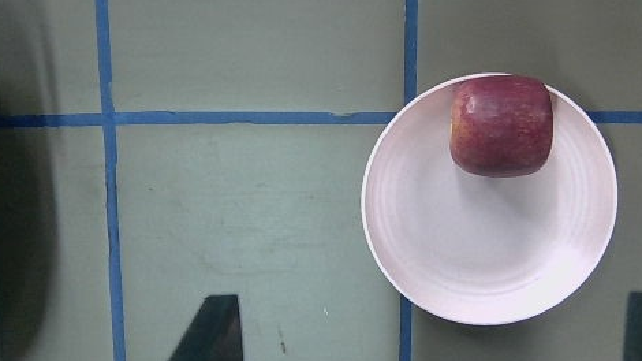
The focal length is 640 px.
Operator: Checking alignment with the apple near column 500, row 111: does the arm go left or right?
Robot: Right
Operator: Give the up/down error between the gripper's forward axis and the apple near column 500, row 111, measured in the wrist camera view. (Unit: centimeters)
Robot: Up by 1.1 cm
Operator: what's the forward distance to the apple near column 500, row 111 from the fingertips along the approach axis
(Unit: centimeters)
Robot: 28.6 cm
